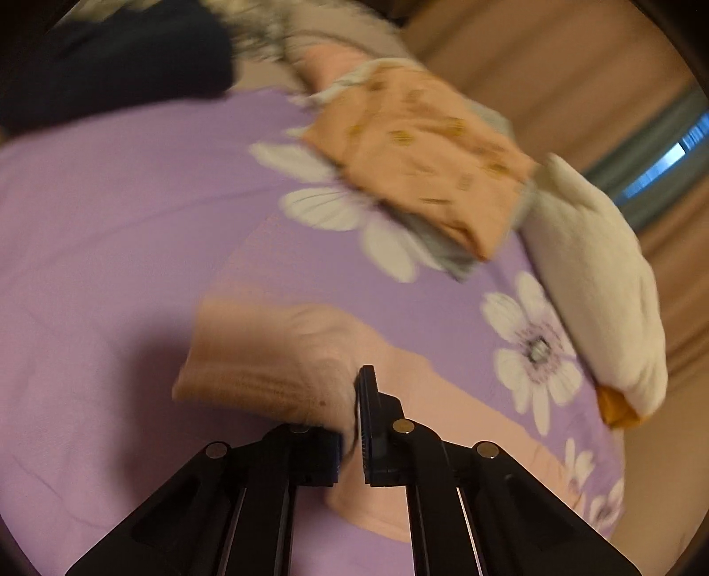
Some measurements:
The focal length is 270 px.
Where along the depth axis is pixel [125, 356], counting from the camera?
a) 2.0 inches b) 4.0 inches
b) 4.0 inches

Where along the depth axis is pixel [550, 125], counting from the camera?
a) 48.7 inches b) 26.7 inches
b) 26.7 inches

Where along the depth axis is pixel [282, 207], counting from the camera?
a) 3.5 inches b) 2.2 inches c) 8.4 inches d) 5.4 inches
c) 8.4 inches

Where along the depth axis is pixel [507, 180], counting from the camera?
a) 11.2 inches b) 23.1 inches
a) 11.2 inches

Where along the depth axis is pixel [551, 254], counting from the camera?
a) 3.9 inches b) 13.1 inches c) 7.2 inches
b) 13.1 inches

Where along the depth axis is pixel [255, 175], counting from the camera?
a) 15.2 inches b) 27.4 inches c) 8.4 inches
c) 8.4 inches

